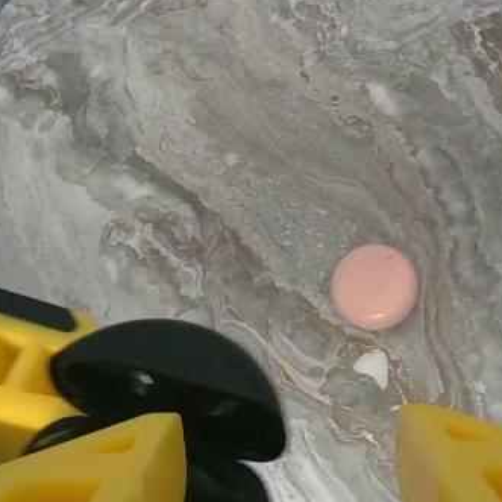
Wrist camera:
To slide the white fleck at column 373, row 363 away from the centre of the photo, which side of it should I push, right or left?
left

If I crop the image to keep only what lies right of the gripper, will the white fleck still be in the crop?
yes

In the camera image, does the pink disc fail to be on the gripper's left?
yes

